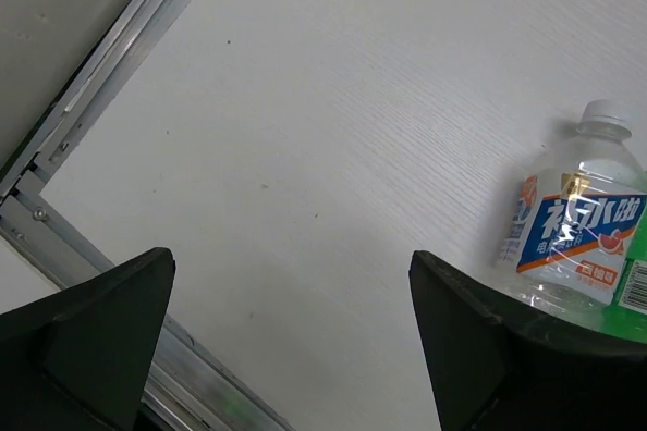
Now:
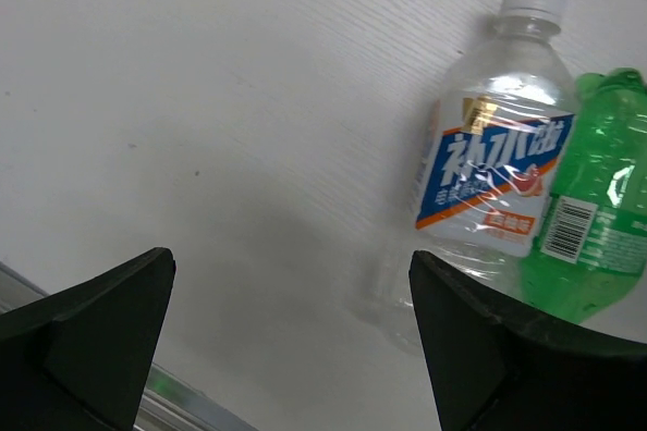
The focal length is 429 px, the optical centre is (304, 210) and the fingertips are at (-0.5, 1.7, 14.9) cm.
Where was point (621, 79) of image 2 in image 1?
out of view
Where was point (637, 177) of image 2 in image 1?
out of view
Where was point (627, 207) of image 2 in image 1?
out of view
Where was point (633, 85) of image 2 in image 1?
out of view
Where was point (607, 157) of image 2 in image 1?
out of view
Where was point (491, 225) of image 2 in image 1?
[583, 274]
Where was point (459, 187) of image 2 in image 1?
[556, 241]
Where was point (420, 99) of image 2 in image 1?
[510, 178]
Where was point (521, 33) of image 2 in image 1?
[600, 133]
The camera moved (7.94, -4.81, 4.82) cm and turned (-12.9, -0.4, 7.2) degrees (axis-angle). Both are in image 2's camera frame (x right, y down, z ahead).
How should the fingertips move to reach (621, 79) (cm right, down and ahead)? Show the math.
Match in image 1: out of view, so can't triangulate
Depth ≈ 21.5 cm
Right of the camera ≈ 16.1 cm
Down from the camera ≈ -6.7 cm
From the fingertips = (right, down, depth) - fingertips = (16.1, -6.7, 21.5) - (-0.5, 1.7, 14.9) = (16.6, -8.4, 6.6) cm
Between the fingers? no
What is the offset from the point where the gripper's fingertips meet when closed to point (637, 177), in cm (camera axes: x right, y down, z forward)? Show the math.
Match in image 1: out of view, so can't triangulate
Depth ≈ 20.2 cm
Right of the camera ≈ 15.9 cm
Down from the camera ≈ -1.6 cm
From the fingertips = (right, down, depth) - fingertips = (15.9, -1.6, 20.2) - (-0.5, 1.7, 14.9) = (16.4, -3.3, 5.3) cm
Between the fingers? no
